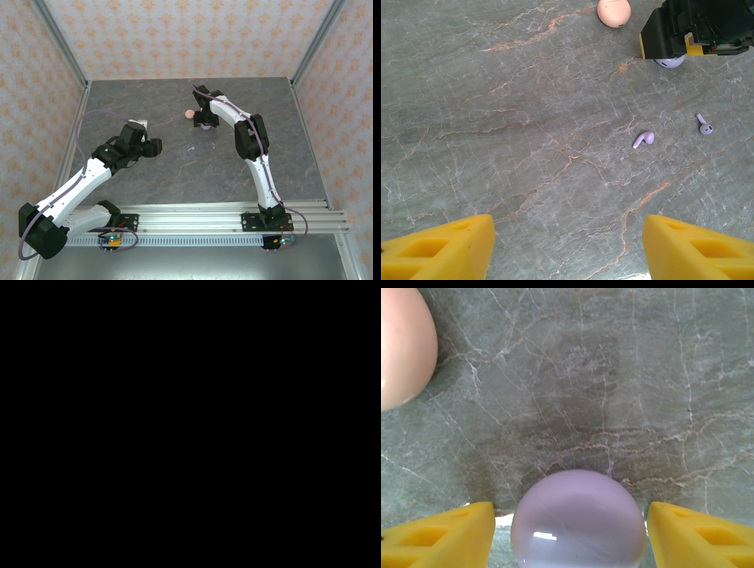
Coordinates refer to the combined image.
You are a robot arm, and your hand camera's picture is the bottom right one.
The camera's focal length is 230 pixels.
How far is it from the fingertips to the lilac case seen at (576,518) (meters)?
0.022 meters

